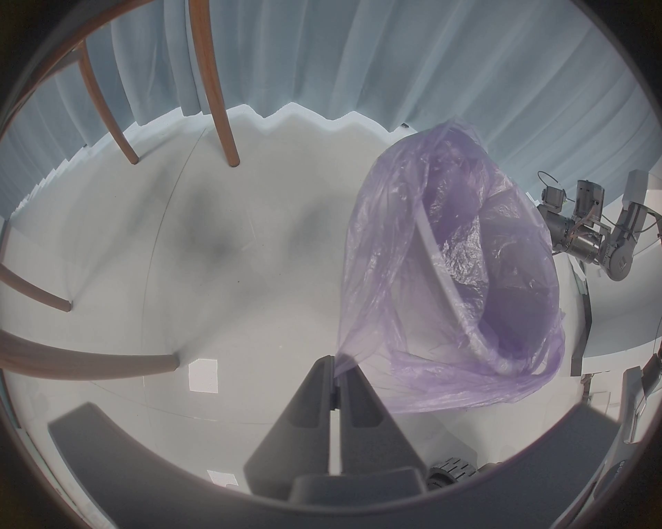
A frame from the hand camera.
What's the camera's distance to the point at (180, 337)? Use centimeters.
23.2 cm
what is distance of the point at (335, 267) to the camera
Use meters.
0.329 m
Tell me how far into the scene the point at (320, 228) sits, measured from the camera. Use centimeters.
34.8 cm
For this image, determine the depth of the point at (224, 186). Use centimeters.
33.6 cm
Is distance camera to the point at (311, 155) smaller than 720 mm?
yes
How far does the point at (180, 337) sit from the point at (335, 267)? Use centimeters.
30.1 cm
